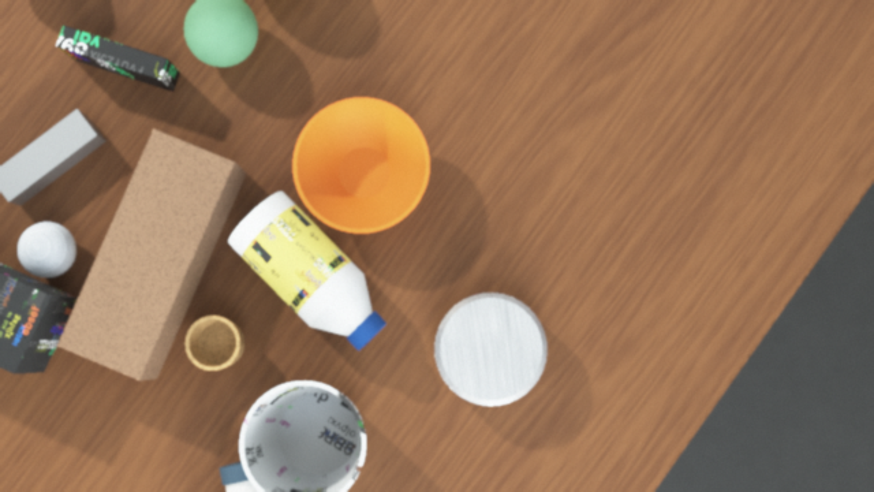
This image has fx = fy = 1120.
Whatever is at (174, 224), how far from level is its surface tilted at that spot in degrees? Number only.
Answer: 0
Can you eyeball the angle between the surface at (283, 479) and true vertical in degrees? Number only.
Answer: 6
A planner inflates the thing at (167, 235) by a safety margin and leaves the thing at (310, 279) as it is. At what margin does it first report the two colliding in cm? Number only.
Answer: 1.5
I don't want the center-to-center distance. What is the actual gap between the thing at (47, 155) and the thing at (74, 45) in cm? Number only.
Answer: 3.9
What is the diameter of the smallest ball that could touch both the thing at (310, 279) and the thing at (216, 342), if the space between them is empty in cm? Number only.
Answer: 4.0
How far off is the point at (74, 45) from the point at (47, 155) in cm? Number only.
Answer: 8.7
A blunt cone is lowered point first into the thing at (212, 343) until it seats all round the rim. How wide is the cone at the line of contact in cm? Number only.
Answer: 3.6
